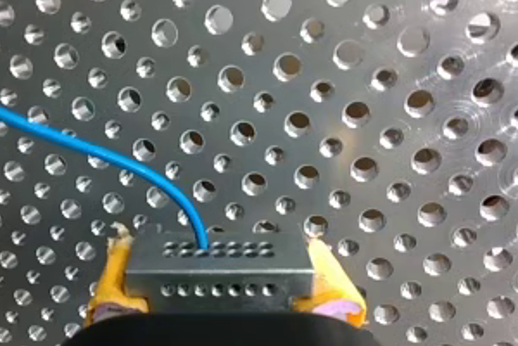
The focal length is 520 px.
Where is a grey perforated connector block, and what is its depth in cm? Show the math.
Location: (244, 275)
Edge pixels: (126, 274), (313, 271)
Size in the image = √((313 − 126)² + (274 − 271)²) = 187 px
Actual size ≈ 4.0 cm
Distance = focal length × actual size / size in the image = 520 × 4.0 / 187 = 11.1 cm
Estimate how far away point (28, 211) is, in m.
0.228
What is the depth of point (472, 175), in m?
0.177
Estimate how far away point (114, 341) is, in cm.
8.1
